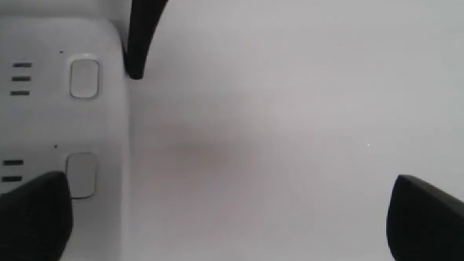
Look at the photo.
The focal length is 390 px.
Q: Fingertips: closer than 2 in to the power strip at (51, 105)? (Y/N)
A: N
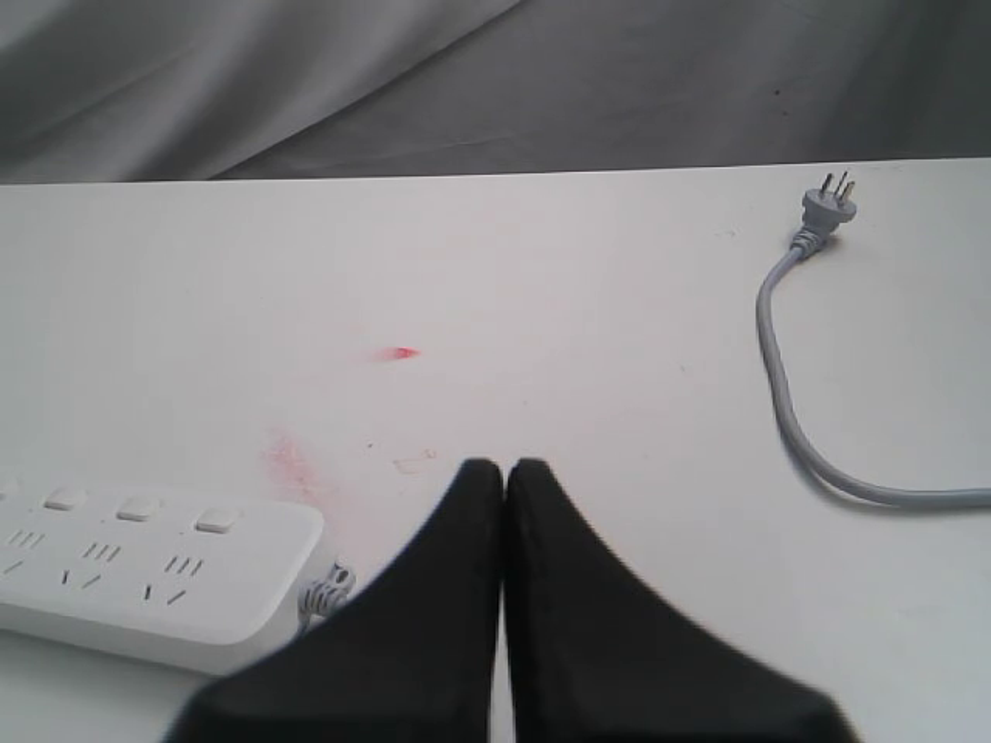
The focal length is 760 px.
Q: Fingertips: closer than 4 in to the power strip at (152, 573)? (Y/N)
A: N
